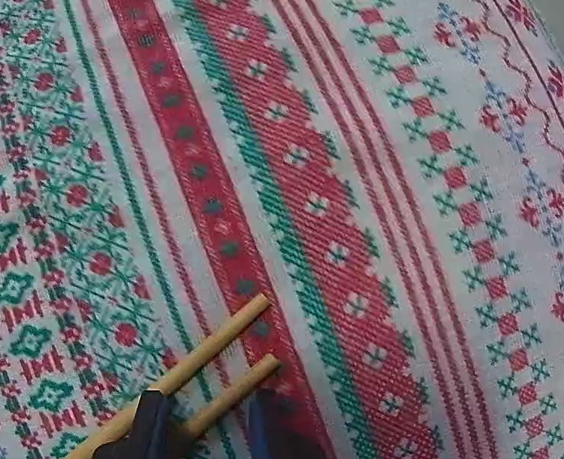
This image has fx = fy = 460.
How far back from the lens is the point at x=139, y=228? Tell me briefly. Depth: 13.1 centimeters.
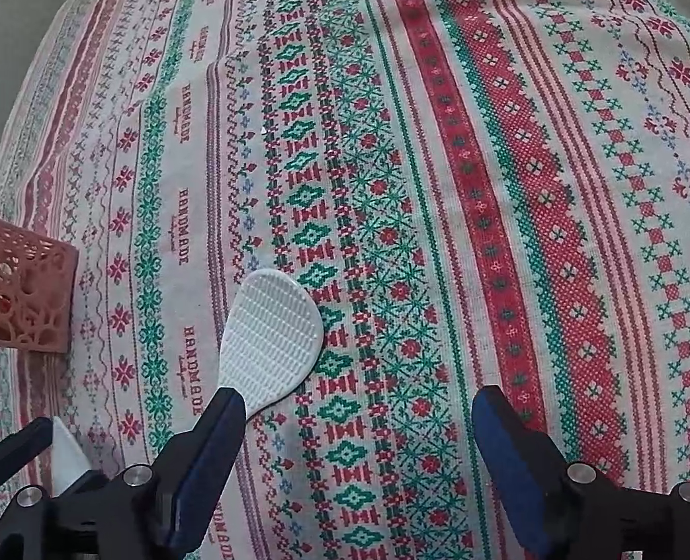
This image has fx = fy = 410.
How far back from the lens is the point at x=483, y=553? Tell me briefly. Depth: 12.4 centimeters.
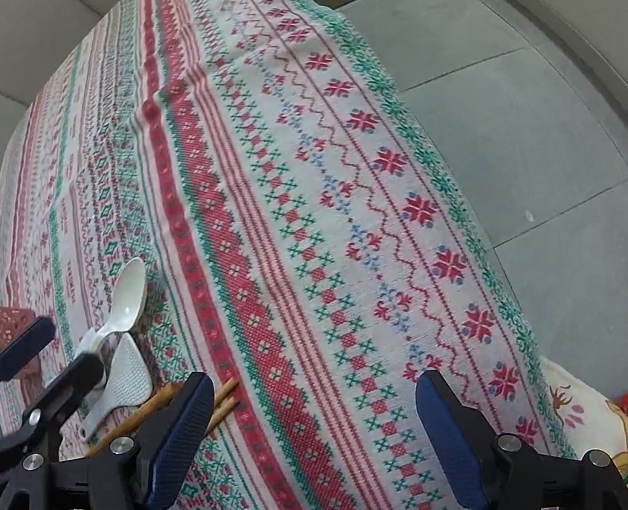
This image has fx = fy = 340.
How far back from the lens is the point at x=140, y=168? Tell me briefly. Depth: 23.2 centimeters.
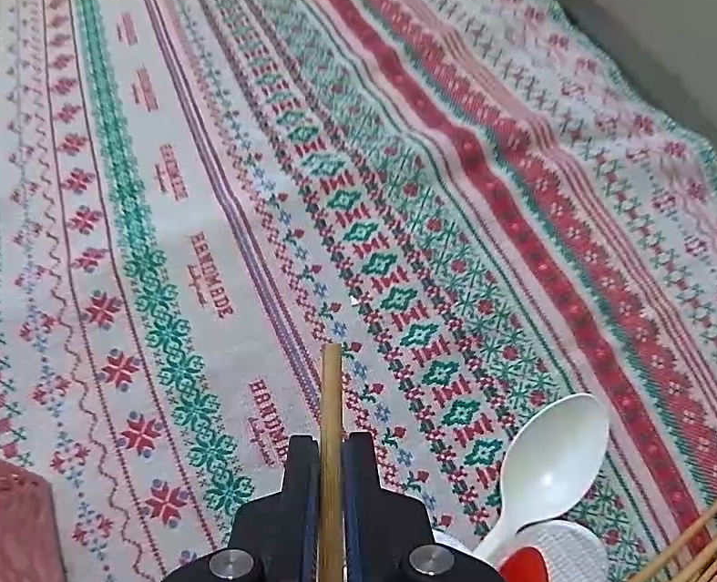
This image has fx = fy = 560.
How far back from the lens is the point at x=107, y=507? Tell me briefly. Depth: 18.5 centimeters.
